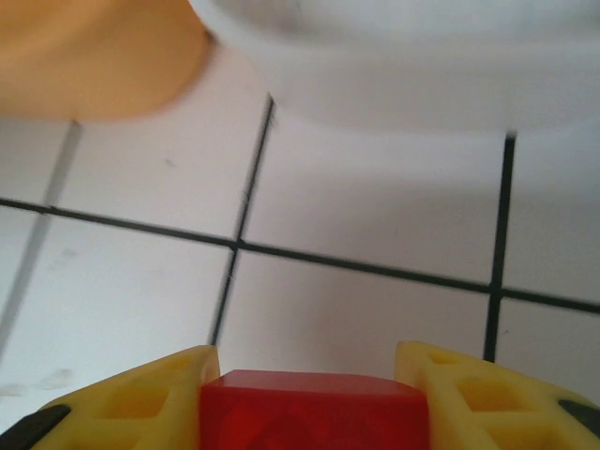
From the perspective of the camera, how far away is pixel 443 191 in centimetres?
14.2

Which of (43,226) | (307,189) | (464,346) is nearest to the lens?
(464,346)

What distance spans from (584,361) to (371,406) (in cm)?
9.4

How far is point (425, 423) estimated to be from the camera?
2.82 inches

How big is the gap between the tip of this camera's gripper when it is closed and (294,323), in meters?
0.048

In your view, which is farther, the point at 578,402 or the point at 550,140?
the point at 550,140

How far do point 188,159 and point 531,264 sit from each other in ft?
0.473

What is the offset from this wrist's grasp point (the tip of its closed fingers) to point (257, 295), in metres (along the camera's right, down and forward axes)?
(-0.019, -0.008, 0.054)

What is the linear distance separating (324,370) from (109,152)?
141mm

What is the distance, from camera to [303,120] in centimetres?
16.0

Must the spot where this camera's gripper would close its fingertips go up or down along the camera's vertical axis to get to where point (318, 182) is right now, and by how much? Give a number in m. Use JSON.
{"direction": "up", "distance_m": 0.054}

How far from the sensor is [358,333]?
0.446 ft

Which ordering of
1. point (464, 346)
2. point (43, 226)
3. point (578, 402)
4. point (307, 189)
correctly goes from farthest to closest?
1. point (43, 226)
2. point (307, 189)
3. point (464, 346)
4. point (578, 402)

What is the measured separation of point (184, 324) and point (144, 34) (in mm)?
110

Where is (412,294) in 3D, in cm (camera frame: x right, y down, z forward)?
(4.2, 2.4, 13.5)

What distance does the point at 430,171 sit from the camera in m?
0.145

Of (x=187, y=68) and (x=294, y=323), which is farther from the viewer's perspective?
(x=187, y=68)

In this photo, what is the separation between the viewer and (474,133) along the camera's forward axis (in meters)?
0.142

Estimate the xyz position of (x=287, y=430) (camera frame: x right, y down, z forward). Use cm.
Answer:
(-0.2, 3.9, 7.1)

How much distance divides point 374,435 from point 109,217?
0.488 feet

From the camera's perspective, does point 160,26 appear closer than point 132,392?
No

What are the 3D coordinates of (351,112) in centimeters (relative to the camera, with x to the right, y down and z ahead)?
(1.9, -4.2, 13.3)

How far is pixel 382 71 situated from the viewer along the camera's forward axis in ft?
0.308

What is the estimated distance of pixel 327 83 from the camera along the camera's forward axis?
4.46 inches

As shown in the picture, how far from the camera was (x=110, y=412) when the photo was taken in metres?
0.068

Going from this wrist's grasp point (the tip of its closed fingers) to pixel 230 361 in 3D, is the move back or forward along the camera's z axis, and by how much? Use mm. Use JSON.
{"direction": "forward", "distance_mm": 49}
